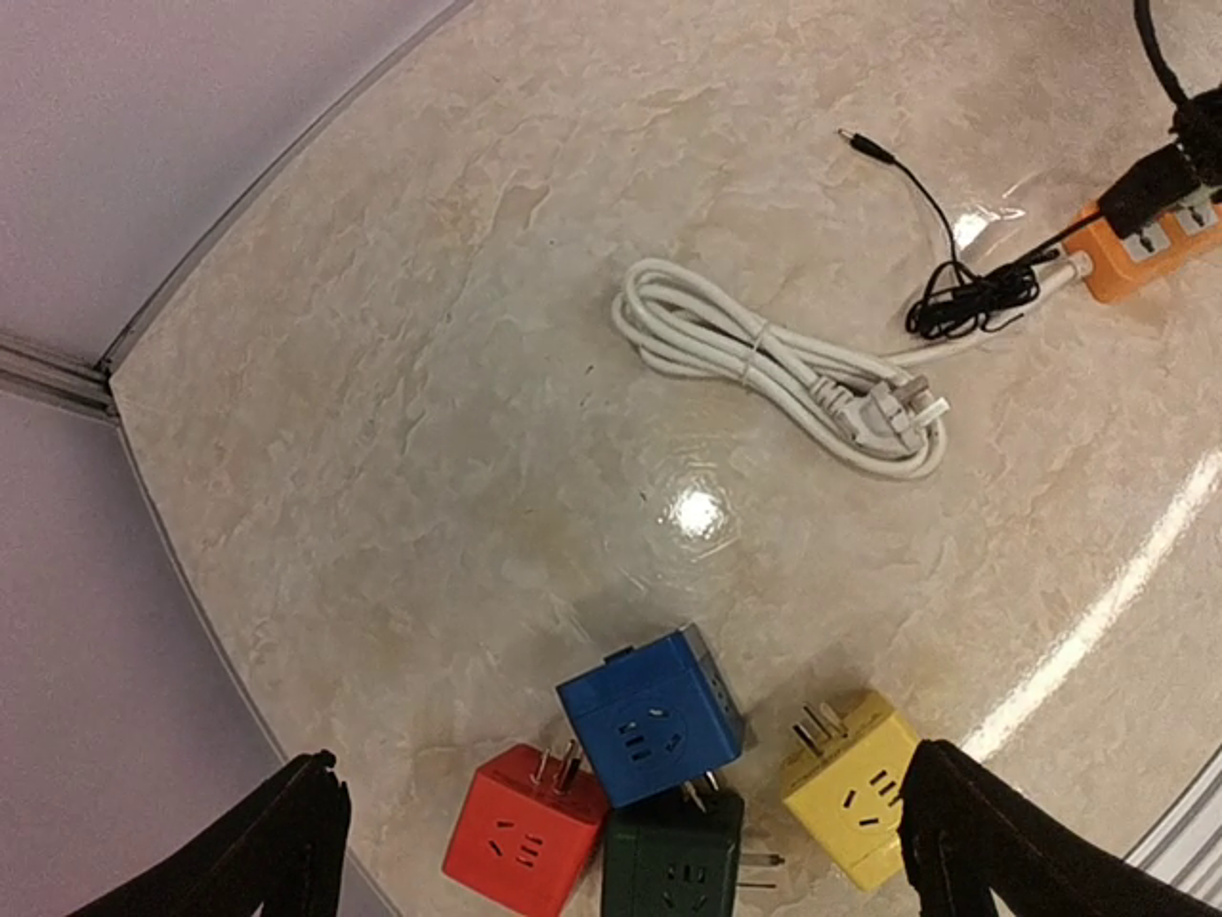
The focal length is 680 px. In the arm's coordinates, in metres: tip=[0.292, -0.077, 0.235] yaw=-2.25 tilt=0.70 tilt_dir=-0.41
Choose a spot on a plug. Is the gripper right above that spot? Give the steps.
Plug: pixel (531, 816)
Going straight down, the gripper lands at: (719, 668)
Error right in the image ≈ -0.078 m
Error up in the image ≈ -0.063 m
Image right, in the arm's axes = (cos(yaw), sin(yaw)) = (cos(-2.25), sin(-2.25)) = (-0.628, -0.778)
Image up, in the arm's axes = (-sin(yaw), cos(yaw)) = (0.778, -0.628)
Move = error right × image right + error up × image up = -0.078 × (-0.628, -0.778) + (-0.063) × (0.778, -0.628) = (0.000, 0.100) m
New position = tip + move = (0.292, -0.077) + (0.000, 0.100) = (0.292, 0.023) m
Distance to move = √(0.000² + 0.100²) = 0.100 m
Lined up (within 0.02 m)? 0.100 ≥ 0.02, so no
